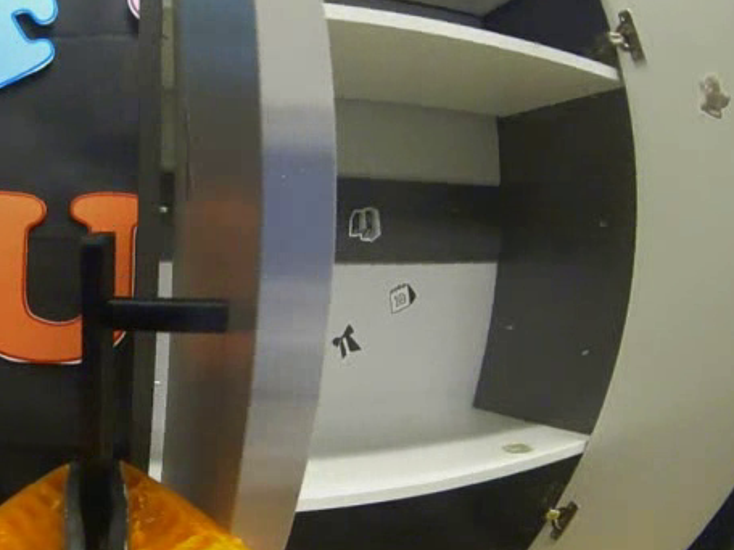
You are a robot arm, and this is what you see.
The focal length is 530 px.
### What depth would a depth sensor at the camera report for the point at [356, 369]?
a. 356 millimetres
b. 711 millimetres
b

### Estimate the camera's range to the point at [300, 227].
a. 198 millimetres
b. 105 millimetres
c. 55 millimetres
d. 373 millimetres
b

### What's the distance from my viewpoint to the point at [271, 166]?
a. 101 millimetres
b. 46 millimetres
a

### Is the point at [361, 84] or the point at [536, 282] the nearer one?
a. the point at [536, 282]
b. the point at [361, 84]
b

### Tell me the distance from the viewpoint to the point at [248, 528].
a. 109 millimetres
b. 62 millimetres
a

### Determine the distance from the point at [377, 346] to the point at [271, 166].
a. 633 millimetres
b. 943 millimetres
a

### How much distance separates the camera from the point at [377, 346]?
a. 718 millimetres
b. 332 millimetres
c. 1056 millimetres
d. 489 millimetres
a

### How far does the point at [361, 84] sit from the point at [248, 528]?
a. 560 millimetres
b. 967 millimetres
a

